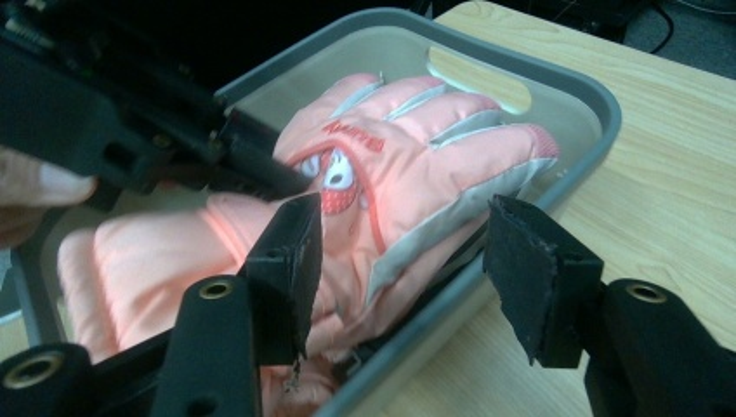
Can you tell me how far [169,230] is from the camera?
0.438 feet

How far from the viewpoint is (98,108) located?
0.111m

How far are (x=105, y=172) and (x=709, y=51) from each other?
5.443 feet

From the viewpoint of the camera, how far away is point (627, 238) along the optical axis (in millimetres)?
226

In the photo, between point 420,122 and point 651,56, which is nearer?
point 420,122

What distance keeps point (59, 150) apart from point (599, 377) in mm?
151

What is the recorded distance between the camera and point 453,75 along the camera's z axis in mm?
267

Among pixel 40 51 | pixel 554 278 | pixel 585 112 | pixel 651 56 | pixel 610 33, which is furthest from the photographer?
pixel 610 33

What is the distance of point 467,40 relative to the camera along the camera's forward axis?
0.223m

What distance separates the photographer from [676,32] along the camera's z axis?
1.267 metres

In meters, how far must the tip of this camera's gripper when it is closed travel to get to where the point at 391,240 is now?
0.031

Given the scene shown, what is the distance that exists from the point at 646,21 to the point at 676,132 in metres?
1.446

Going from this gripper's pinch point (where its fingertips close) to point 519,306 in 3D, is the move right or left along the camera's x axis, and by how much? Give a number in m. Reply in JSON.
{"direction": "right", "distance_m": 0.026}

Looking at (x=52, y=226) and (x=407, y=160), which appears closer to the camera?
(x=407, y=160)

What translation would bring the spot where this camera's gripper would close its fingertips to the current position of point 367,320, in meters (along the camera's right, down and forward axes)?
(-0.009, 0.034, 0.031)

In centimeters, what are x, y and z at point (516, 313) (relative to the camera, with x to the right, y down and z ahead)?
(3.5, 2.4, 8.7)

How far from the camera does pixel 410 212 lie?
0.467 ft

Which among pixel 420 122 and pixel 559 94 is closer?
pixel 420 122

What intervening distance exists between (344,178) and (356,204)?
13 mm

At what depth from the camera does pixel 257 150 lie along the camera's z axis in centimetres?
14.3

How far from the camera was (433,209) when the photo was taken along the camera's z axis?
0.460ft

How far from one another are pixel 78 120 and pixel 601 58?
1.248 feet

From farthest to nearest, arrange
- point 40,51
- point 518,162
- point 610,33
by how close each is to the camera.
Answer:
point 610,33 → point 518,162 → point 40,51

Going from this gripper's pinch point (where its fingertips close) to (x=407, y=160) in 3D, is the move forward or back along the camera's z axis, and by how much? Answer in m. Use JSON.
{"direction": "forward", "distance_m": 0.041}

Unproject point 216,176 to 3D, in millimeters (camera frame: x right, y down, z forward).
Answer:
(-52, -12, 131)

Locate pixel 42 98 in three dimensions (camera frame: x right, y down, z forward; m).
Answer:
(-0.092, -0.032, 0.106)
